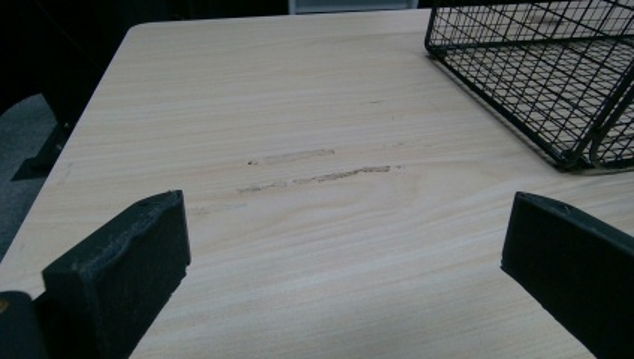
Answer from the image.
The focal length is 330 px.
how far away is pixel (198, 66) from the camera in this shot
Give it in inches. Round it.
14

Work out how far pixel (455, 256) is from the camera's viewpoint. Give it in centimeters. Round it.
16

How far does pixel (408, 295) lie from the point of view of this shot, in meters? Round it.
0.15

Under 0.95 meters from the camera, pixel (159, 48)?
Yep.

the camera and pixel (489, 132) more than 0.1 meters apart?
Yep.

